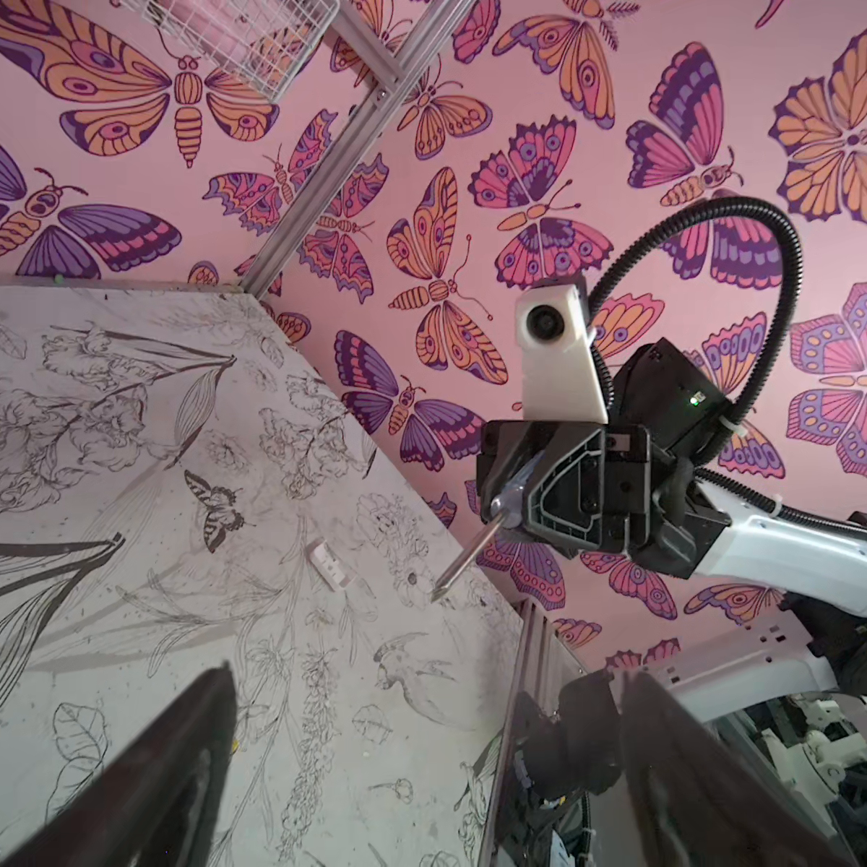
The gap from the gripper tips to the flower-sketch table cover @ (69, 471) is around 18 inches.
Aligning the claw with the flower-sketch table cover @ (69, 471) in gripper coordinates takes 12 inches left and 5 inches down.
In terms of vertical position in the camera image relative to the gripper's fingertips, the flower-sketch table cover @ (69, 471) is further up.
